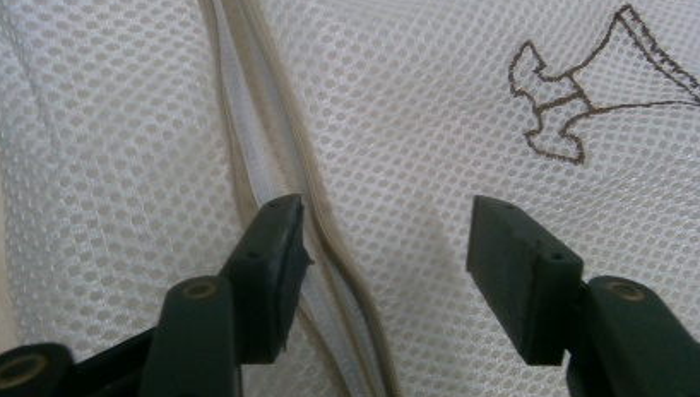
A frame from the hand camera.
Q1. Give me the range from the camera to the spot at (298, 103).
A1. 0.120 m

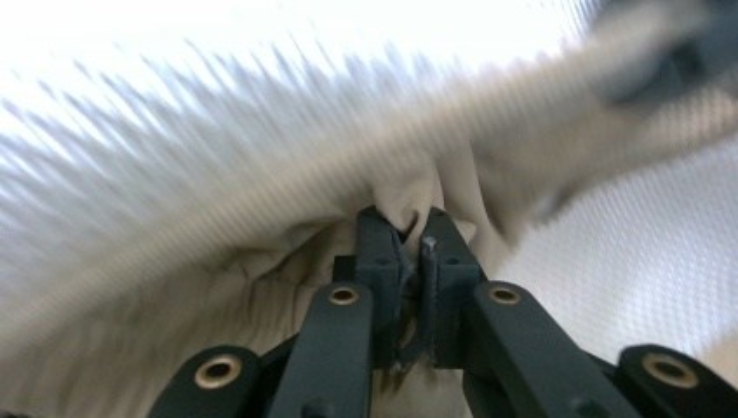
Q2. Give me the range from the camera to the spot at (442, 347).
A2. 0.075 m

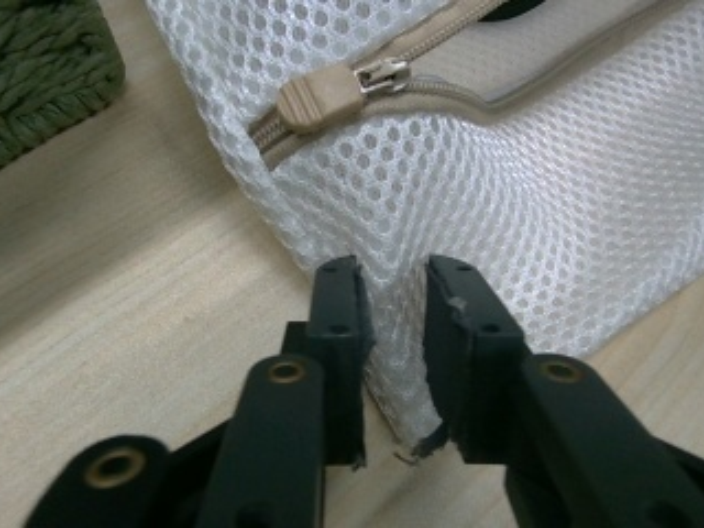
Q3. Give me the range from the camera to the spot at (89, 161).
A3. 0.117 m

